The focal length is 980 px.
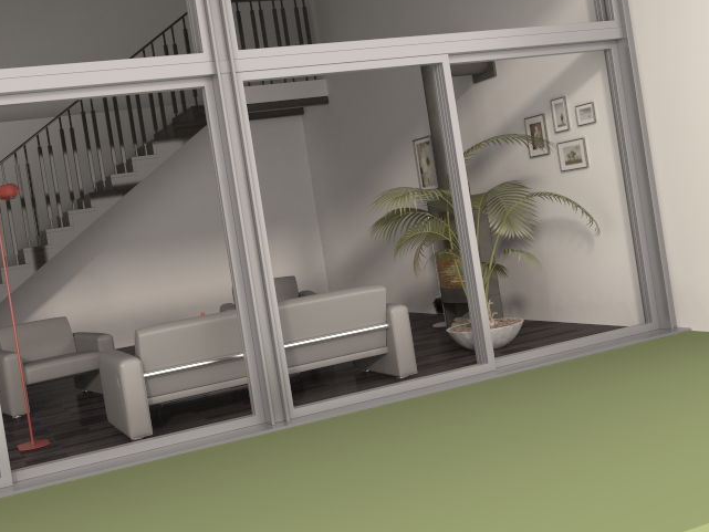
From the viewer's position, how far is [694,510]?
141 inches

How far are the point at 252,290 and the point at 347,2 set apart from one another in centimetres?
648

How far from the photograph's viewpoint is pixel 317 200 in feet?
44.0

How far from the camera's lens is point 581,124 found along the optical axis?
8035mm

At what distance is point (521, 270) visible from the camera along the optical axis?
9.21 meters

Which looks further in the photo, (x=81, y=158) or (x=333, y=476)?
(x=81, y=158)

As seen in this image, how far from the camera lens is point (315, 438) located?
563 centimetres

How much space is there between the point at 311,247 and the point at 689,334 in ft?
23.1

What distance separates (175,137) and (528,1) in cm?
499

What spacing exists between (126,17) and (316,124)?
10.3 ft

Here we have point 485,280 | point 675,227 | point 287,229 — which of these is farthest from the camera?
point 287,229

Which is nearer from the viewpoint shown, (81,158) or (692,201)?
(692,201)

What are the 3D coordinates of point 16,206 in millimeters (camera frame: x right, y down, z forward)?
(-4157, -733, 11915)

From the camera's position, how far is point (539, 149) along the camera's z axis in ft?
28.3

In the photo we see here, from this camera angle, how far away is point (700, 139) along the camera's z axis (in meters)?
6.91

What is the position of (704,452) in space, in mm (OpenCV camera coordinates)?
(1488, 795, 4251)

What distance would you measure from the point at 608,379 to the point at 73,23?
9.82m

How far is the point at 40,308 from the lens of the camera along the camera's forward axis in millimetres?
12021

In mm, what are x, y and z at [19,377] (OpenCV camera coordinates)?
(-2728, 908, 7949)

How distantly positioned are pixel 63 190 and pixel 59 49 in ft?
7.38

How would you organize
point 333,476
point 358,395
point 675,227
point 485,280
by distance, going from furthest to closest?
1. point 485,280
2. point 675,227
3. point 358,395
4. point 333,476

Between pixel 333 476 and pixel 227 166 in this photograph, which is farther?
pixel 227 166

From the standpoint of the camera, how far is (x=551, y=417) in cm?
529
